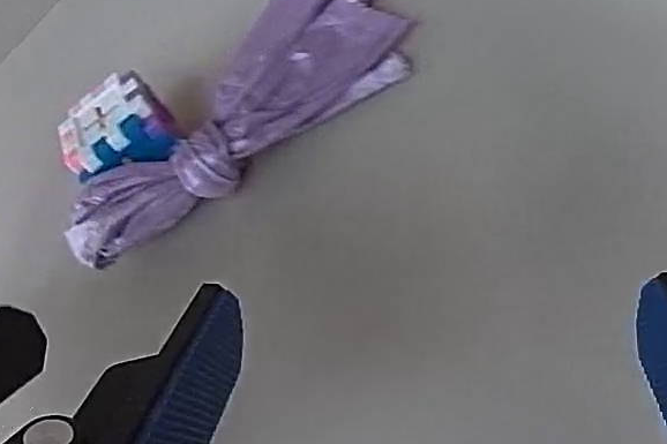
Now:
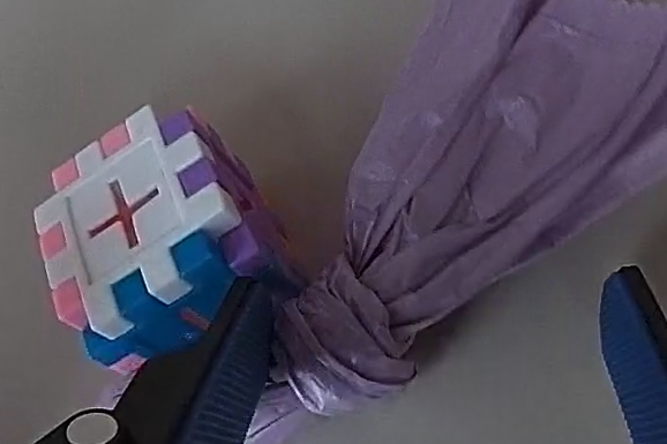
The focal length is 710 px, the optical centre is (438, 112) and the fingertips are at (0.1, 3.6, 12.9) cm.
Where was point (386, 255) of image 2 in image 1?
[232, 120]
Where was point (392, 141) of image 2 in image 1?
[239, 68]
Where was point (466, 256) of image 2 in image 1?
[270, 124]
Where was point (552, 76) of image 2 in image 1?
[325, 43]
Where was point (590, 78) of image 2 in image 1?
[345, 46]
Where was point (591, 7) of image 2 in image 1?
[352, 10]
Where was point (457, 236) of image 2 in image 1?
[267, 115]
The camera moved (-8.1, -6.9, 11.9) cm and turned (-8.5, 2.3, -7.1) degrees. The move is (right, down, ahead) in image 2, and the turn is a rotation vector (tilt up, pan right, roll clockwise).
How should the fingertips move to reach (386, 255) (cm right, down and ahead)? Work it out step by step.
In image 1: (232, 120)
Lens distortion: small
Corrected for the turn = (232, 120) rotated by (8.5, -2.3, 7.1) degrees = (205, -14)
Shift in y = -14 - 255 = -269 px
Pixels from centre = -14 - 112 = -126 px
Depth = (focal length * move down - pixels from centre * move ahead) / shift = (710 * (-6.9) - (-126) * 11.9) / (-269) = (-4899 - (-1499.4)) / (-269) = -3399.6 / (-269) = 12.6 cm
Right of the camera = (x - centre x) * depth / focal length = (386 - 438) * 12.6 / 710 = -0.9 cm
Down from the camera = (y - centre y) * depth / focal length = (255 - 112) * 12.6 / 710 = 2.5 cm
Offset = (right, down, depth) - fingertips = (-0.9, 2.5, 12.6) - (0.1, 3.6, 12.9) = (-1.0, -1.1, -0.3) cm
If I closed now, would that point be between the fingertips? maybe
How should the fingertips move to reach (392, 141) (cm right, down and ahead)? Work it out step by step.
In image 1: (239, 68)
Lens distortion: small
Corrected for the turn = (239, 68) rotated by (8.5, -2.3, 7.1) degrees = (217, -68)
Shift in y = -68 - 141 = -209 px
Pixels from centre = -68 - 112 = -180 px
Depth = (focal length * move down - pixels from centre * move ahead) / shift = (710 * (-6.9) - (-180) * 11.9) / (-209) = (-4899 - (-2142)) / (-209) = -2757 / (-209) = 13.2 cm
Right of the camera = (x - centre x) * depth / focal length = (392 - 438) * 13.2 / 710 = -0.9 cm
Down from the camera = (y - centre y) * depth / focal length = (141 - 112) * 13.2 / 710 = 0.5 cm
Offset = (right, down, depth) - fingertips = (-0.9, 0.5, 13.2) - (0.1, 3.6, 12.9) = (-1.0, -3.1, 0.3) cm
If I closed now, would that point be between the fingertips? no
